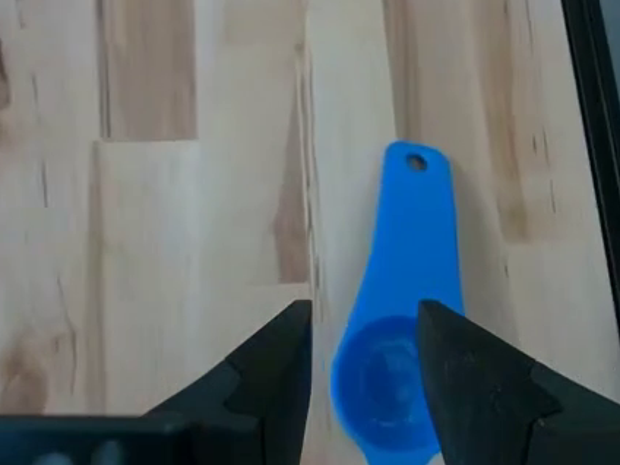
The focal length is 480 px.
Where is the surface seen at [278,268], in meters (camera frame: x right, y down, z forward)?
(-0.013, 0.015, 0.199)

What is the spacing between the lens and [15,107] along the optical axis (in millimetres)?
202

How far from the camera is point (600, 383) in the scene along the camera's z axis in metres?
0.201

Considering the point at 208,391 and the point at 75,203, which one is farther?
the point at 75,203

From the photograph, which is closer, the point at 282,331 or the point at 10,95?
the point at 282,331

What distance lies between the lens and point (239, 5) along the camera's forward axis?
0.223 meters

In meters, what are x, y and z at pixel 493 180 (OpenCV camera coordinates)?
(0.086, -0.024, 0.218)

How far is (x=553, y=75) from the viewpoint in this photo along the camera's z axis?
23.3 centimetres

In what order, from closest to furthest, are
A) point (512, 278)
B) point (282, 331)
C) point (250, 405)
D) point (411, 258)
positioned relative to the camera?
point (250, 405) → point (282, 331) → point (411, 258) → point (512, 278)

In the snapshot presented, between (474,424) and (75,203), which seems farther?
(75,203)

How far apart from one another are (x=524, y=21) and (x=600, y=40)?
0.132 feet

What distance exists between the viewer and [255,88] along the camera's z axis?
0.705 ft

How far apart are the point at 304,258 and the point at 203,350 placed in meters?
0.055

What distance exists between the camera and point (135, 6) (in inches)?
8.54

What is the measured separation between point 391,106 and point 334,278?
0.280 feet

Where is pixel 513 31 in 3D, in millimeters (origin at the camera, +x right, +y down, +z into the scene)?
(103, -102, 236)

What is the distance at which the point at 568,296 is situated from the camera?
0.208 m

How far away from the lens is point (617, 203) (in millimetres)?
218

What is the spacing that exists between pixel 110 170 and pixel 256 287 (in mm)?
78

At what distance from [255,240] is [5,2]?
0.151 m

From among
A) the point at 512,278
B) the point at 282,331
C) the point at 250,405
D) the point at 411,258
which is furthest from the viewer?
the point at 512,278

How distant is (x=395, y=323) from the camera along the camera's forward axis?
17.9 centimetres
